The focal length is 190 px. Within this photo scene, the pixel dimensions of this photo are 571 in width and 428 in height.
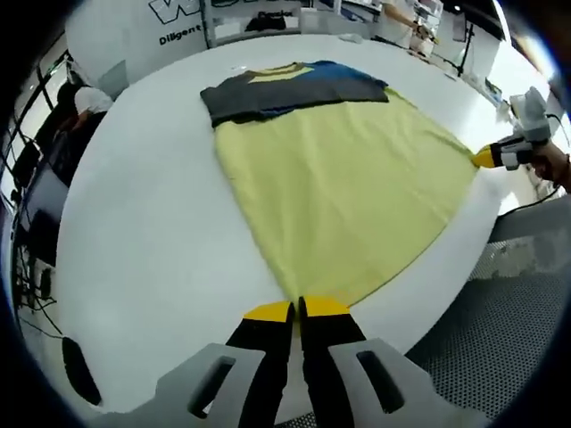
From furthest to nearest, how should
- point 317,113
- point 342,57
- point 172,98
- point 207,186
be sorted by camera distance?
point 342,57 > point 172,98 > point 317,113 > point 207,186

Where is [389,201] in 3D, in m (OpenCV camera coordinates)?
(0.094, -0.012, 0.162)

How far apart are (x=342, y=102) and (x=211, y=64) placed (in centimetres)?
46.8

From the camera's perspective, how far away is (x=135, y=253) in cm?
14.1

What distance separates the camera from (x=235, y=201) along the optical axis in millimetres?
165

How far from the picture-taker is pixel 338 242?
145 mm

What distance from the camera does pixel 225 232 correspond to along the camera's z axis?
0.152 m

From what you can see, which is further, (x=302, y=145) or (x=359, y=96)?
(x=359, y=96)

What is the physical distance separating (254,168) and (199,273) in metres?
0.110

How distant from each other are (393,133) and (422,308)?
21.6cm

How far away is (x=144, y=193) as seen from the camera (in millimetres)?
175

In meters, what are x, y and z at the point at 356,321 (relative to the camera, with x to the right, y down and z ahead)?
(0.049, 0.078, 0.116)

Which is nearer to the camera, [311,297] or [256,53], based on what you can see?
[311,297]

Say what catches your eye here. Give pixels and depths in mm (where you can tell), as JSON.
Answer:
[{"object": "yellow garment", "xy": [343, 192], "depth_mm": 167}, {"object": "white round table", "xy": [152, 241], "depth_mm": 148}, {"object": "person", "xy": [85, 102]}]

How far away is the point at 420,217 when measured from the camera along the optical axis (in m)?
0.154

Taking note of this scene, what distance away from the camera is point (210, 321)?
117 millimetres

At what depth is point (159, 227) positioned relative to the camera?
154 millimetres

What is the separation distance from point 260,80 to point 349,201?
0.957ft
